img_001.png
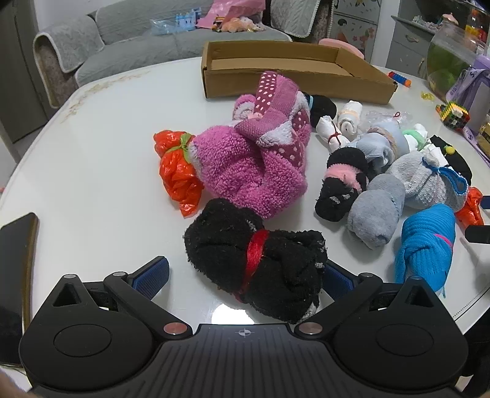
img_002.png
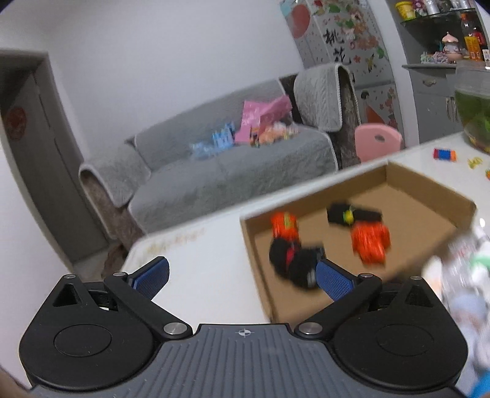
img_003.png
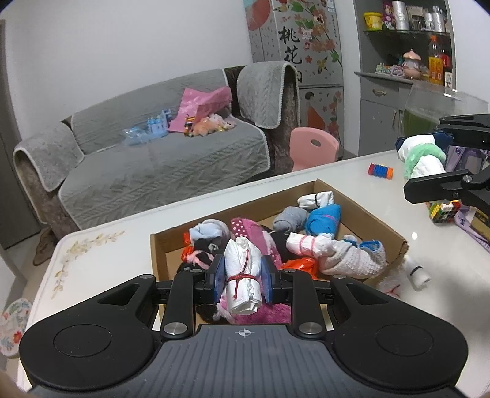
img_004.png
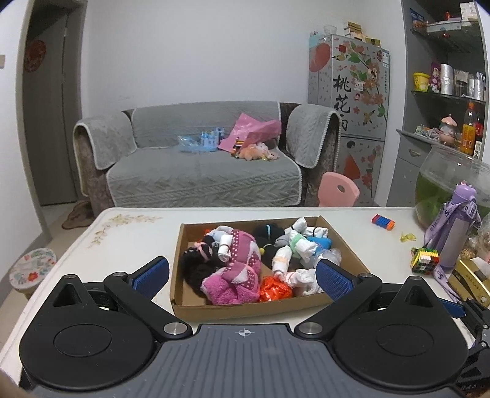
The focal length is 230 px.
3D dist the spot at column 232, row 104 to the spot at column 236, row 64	0.36 meters
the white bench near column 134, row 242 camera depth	0.50 meters
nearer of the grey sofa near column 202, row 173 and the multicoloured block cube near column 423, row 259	the multicoloured block cube
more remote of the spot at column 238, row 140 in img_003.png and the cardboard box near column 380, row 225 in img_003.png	the spot at column 238, row 140 in img_003.png
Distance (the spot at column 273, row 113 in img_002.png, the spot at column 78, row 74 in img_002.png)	1.72 meters
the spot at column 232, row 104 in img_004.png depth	1.64 meters
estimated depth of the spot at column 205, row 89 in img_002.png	1.57 meters
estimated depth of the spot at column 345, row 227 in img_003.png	0.38 meters
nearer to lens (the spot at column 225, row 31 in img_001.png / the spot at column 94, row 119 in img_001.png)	the spot at column 94, row 119 in img_001.png
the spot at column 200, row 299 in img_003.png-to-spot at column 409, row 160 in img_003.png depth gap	0.04 meters
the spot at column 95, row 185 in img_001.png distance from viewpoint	0.22 meters
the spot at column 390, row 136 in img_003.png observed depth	1.12 meters
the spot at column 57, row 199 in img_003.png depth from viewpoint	0.94 meters
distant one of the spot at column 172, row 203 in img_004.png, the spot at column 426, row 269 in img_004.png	the spot at column 172, row 203 in img_004.png
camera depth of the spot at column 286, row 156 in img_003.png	1.24 meters
